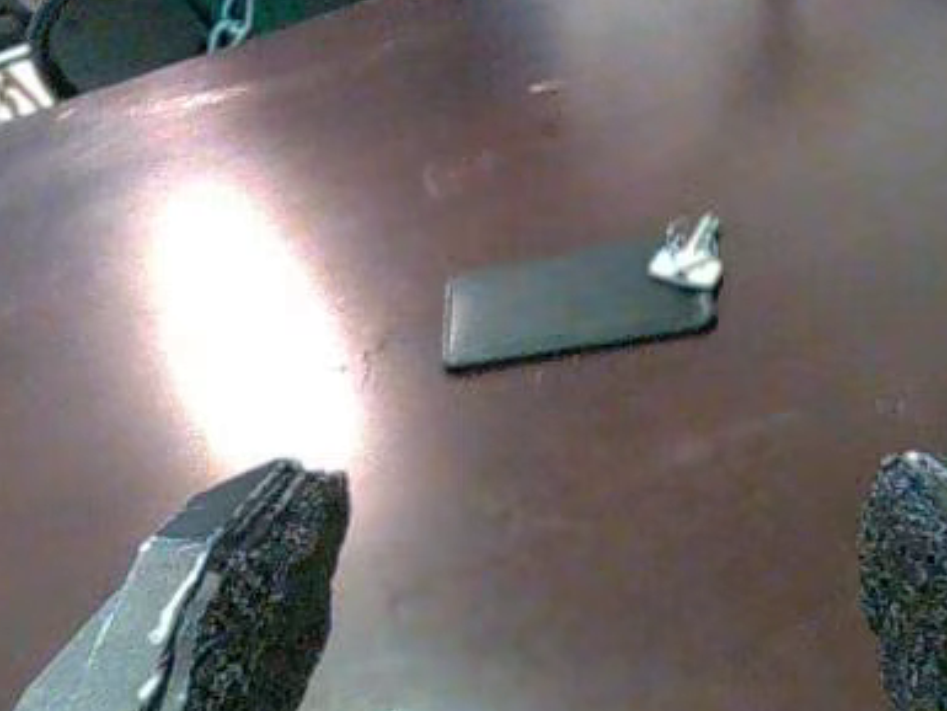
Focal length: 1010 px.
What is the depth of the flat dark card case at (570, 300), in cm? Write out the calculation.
True span ≈ 8.8 cm
Endpoints: (443, 322), (666, 285)
Apparent span = √((666 − 443)² + (322 − 285)²) = 226 px
Distance from the camera = focal length × true span ÷ apparent span = 1010 × 8.8 ÷ 226 = 39.3 cm
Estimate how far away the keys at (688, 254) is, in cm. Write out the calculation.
True span ≈ 2.5 cm
Endpoints: (655, 254), (719, 254)
Apparent span = 719 − 655 = 64 px
Distance from the camera = focal length × true span ÷ apparent span = 1010 × 2.5 ÷ 64 = 39.5 cm
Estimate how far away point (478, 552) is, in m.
0.301
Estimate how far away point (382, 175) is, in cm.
52.5
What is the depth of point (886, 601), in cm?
10.5
